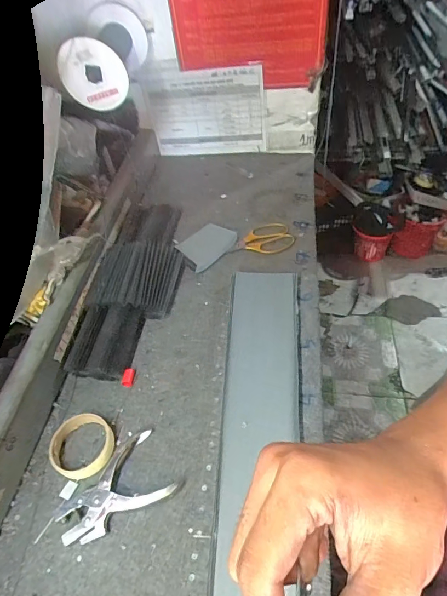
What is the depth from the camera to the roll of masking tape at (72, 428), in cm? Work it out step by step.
Opposite edges: (81, 413), (81, 480)
Physical size parallel to the image plane: about 9.6 cm
Apparent size = 480 - 413 = 67 px
Focal length: about 380 px
Distance = focal length * physical size / apparent size = 380 * 9.6 / 67 = 54.4 cm
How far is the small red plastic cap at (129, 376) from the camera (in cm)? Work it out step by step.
Opposite edges: (130, 367), (126, 387)
Physical size parallel to the image plane: about 3.3 cm
Apparent size = sqrt((130 - 126)^2 + (387 - 367)^2) = 20 px
Distance = focal length * physical size / apparent size = 380 * 3.3 / 20 = 62.7 cm
